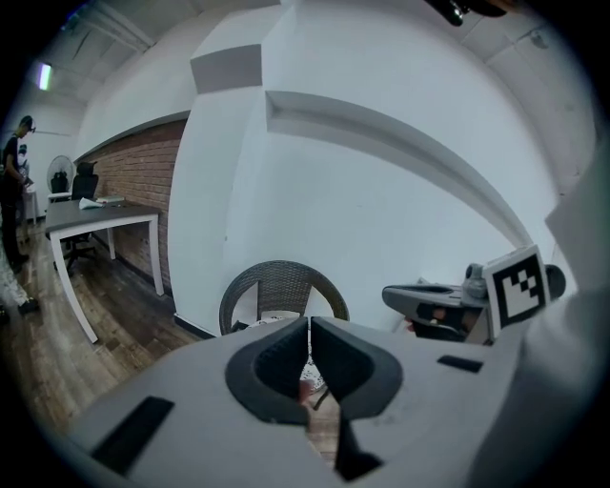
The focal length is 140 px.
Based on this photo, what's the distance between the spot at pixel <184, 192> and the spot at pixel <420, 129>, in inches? 47.0 in
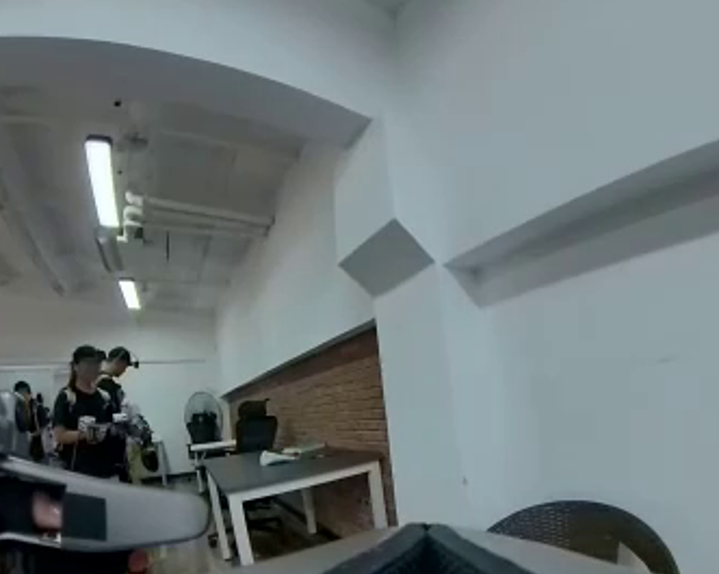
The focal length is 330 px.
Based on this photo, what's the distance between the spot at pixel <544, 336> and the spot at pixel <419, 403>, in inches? 19.6 in
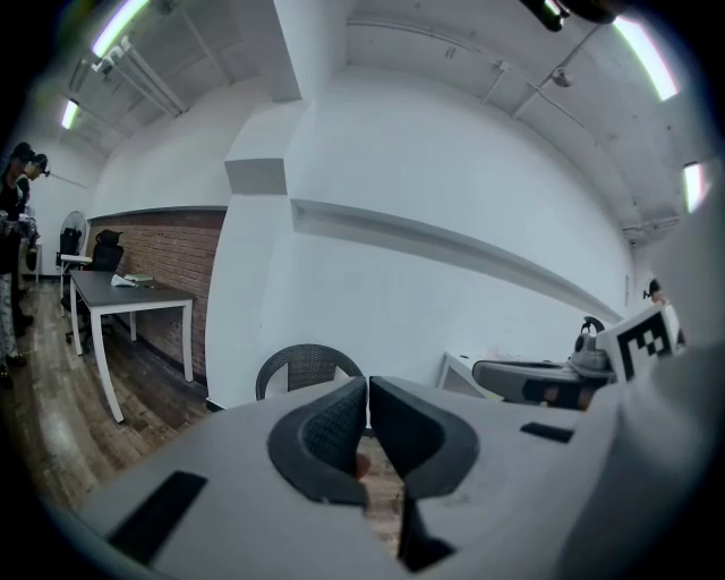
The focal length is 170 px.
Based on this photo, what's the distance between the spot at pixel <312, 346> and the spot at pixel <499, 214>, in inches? 57.3 in
